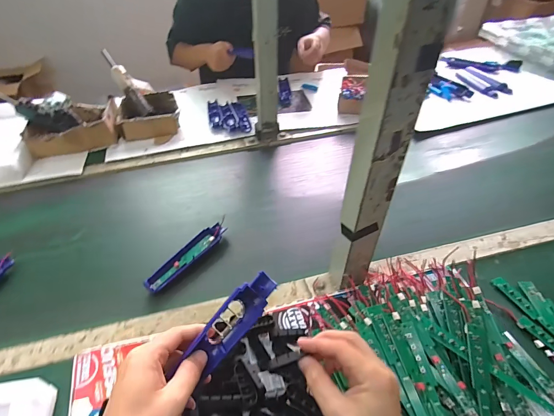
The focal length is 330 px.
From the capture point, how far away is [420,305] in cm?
44.5

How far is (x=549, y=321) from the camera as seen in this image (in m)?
0.493

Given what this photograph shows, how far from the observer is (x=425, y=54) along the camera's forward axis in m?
0.289

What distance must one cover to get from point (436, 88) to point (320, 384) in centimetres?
103.4

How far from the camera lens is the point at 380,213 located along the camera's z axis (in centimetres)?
41.5

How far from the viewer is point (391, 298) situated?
0.443 meters

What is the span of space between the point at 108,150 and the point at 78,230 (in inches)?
10.62

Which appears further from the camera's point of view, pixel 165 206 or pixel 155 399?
pixel 165 206

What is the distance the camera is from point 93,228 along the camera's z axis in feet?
2.069

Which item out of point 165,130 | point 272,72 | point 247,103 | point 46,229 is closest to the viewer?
point 46,229

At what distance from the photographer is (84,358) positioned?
406 millimetres

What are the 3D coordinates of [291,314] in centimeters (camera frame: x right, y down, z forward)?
(1.8, 15.3, 47.5)

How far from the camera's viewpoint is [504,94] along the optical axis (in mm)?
1073

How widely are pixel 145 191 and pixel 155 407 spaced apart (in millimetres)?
534

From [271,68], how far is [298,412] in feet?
2.103

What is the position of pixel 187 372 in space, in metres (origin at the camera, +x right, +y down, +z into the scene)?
(-0.082, 0.150, 0.292)

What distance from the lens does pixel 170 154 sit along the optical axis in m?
0.806

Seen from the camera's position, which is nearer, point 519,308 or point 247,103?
point 519,308

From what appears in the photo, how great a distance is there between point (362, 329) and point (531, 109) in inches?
35.94

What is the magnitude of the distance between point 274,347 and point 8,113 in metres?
1.082

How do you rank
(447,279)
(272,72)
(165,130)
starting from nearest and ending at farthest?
(447,279) → (272,72) → (165,130)

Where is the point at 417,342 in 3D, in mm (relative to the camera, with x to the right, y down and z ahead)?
(162, 158, 404)
